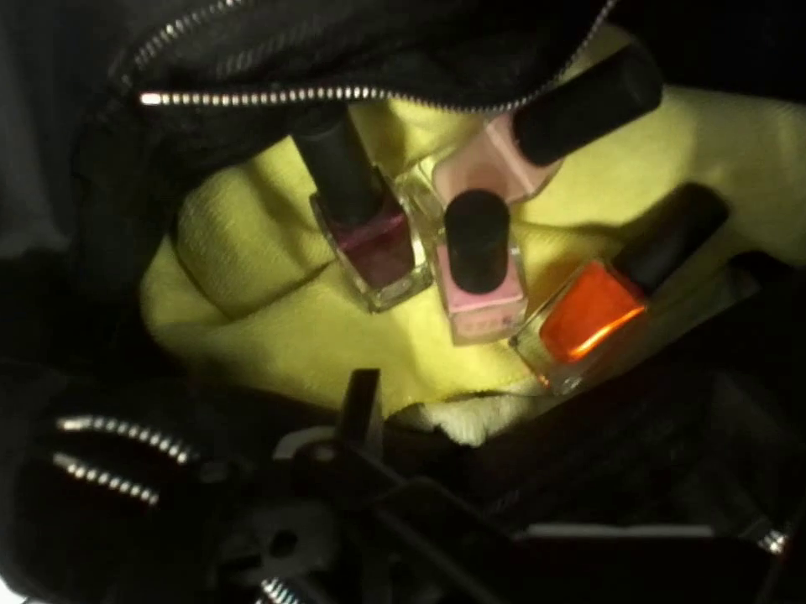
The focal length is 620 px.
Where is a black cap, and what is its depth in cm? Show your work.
Position in the image: (594, 103)
Endpoints: (572, 80), (603, 134)
Size in the image = sqrt((603 - 572)**2 + (134 - 80)**2) = 62 px
Actual size ~ 1.7 cm
Distance from the camera = focal length * actual size / size in the image = 620 * 1.7 / 62 = 17.0 cm
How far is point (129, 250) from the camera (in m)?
0.15
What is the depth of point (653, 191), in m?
0.20
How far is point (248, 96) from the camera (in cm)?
14.7
